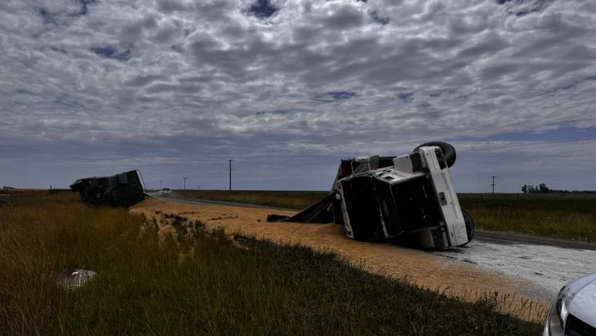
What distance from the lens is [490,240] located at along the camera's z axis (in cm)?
1275

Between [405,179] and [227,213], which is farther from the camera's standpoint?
[227,213]

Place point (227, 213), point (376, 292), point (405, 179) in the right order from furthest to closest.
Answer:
1. point (227, 213)
2. point (405, 179)
3. point (376, 292)

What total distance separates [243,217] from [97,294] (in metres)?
13.9

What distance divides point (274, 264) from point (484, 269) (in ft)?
14.3

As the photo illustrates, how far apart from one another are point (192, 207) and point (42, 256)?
19211 mm

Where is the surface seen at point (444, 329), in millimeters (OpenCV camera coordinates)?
(1535, 1690, 4129)

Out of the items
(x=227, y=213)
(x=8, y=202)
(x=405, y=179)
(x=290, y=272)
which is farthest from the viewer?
(x=8, y=202)

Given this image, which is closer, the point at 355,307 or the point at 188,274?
the point at 355,307

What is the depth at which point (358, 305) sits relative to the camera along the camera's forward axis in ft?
15.8

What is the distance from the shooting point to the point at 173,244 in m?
8.59

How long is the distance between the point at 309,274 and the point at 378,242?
5382 millimetres

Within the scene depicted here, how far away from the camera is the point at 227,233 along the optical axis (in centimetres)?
1220

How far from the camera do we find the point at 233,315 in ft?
14.1

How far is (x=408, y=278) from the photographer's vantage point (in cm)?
698

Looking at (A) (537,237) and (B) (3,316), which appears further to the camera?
(A) (537,237)

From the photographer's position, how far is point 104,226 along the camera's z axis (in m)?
11.8

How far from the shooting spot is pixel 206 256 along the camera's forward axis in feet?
23.7

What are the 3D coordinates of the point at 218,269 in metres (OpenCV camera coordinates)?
(-1.23, 1.56, 6.08)

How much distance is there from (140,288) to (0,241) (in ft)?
17.4

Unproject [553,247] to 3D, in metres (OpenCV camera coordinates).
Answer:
(7.39, 2.29, 11.40)

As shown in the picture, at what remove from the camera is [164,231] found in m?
11.9

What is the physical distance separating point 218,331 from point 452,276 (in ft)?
16.4
